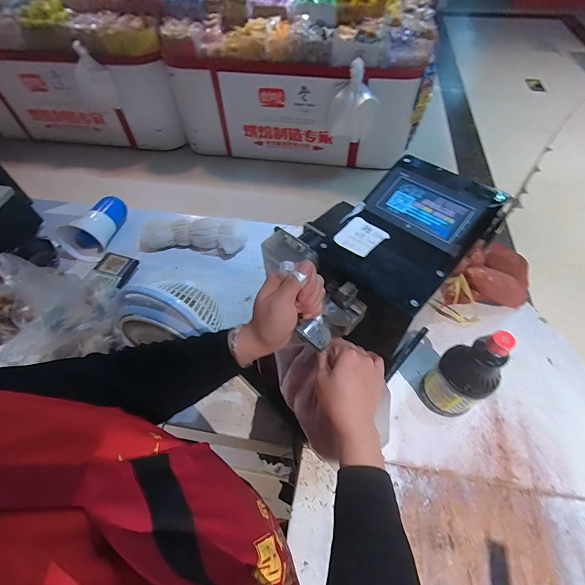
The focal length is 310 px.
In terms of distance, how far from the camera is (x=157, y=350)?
40.2cm

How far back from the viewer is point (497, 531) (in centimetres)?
53.9

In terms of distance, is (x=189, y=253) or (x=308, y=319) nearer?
(x=308, y=319)

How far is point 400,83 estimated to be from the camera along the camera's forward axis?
5.943 feet

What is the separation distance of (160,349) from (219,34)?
202.3cm

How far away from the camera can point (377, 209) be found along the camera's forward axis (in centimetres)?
44.0

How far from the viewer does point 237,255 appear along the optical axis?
3.022 feet

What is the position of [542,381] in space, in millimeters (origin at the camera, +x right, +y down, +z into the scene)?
(549, 196, 690)

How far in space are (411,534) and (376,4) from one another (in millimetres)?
2250

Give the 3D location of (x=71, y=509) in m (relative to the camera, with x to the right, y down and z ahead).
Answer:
(-0.142, 0.140, 0.202)

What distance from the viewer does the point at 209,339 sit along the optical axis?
15.73 inches

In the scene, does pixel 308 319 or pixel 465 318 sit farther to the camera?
pixel 465 318

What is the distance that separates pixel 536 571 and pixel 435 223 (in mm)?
589

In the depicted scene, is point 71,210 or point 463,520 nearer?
point 463,520

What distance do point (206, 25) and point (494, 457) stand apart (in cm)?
234.6

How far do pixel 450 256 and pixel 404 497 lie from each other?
45.7cm

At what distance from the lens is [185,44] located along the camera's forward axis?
1.808 metres

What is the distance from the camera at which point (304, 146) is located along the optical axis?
2251mm

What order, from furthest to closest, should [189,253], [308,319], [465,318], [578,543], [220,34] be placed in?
1. [220,34]
2. [189,253]
3. [465,318]
4. [578,543]
5. [308,319]

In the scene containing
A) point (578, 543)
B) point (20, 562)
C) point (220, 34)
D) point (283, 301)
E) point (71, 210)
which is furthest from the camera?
point (220, 34)

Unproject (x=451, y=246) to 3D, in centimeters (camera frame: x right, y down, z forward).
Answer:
(20.0, -5.8, 39.5)

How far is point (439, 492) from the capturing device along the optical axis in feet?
1.889

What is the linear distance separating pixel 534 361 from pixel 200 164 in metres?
2.594
